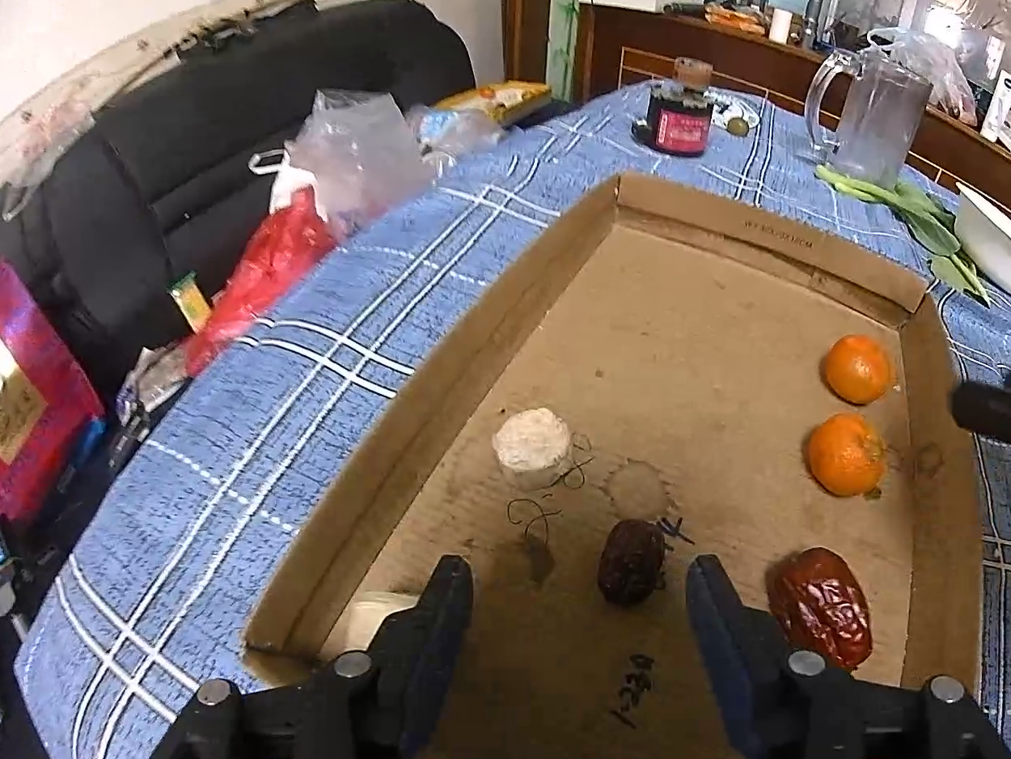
Input: Pulling the shallow cardboard tray at (x=712, y=215) toward the side edge of the photo it's farthest from: left or right?
Output: left
Input: After mirroring the image top-to-bottom, is the red date at (x=822, y=605) on the right or left side?
Output: right
